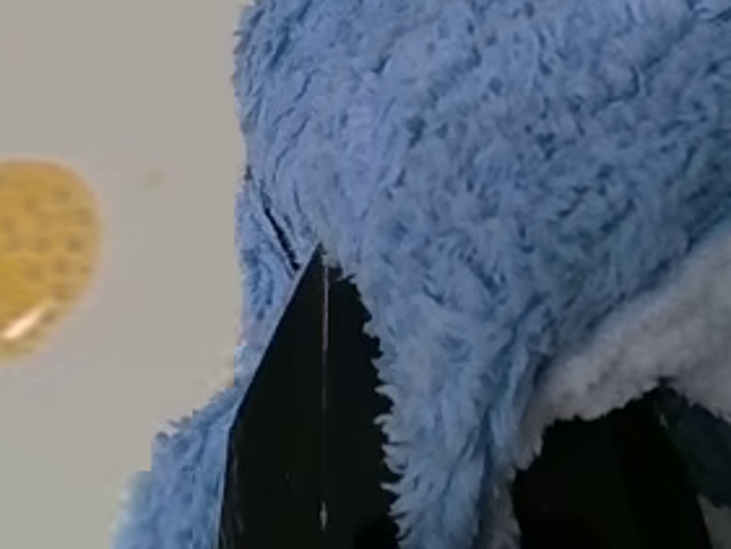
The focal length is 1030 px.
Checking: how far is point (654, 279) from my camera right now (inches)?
Around 3.2 inches
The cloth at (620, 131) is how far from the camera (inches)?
Around 3.2 inches
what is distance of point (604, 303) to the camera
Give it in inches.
Around 3.1 inches
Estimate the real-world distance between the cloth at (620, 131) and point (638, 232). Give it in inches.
Around 0.3 inches
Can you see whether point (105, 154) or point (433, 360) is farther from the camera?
Point (105, 154)
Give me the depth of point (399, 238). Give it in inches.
Around 3.3 inches
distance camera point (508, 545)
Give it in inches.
Around 3.1 inches
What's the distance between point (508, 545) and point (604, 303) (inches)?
Around 0.8 inches
